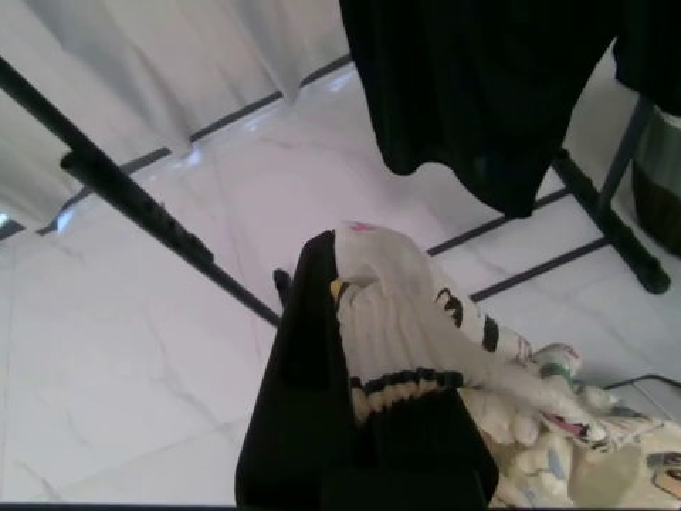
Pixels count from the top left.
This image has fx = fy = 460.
The camera sees the spot at pixel (26, 31) at a depth of 104.8 cm.
The segment joining the spot at pixel (308, 68) and the spot at pixel (170, 463) has a length of 119.2 cm.
The z-distance from the camera to the spot at pixel (170, 463) is 105.1 cm.
In the real scene, the spot at pixel (334, 121) and the spot at pixel (332, 111) are separated by 4.1 cm, point to point.
The z-distance from the camera to the spot at pixel (308, 68) is 144.5 cm.
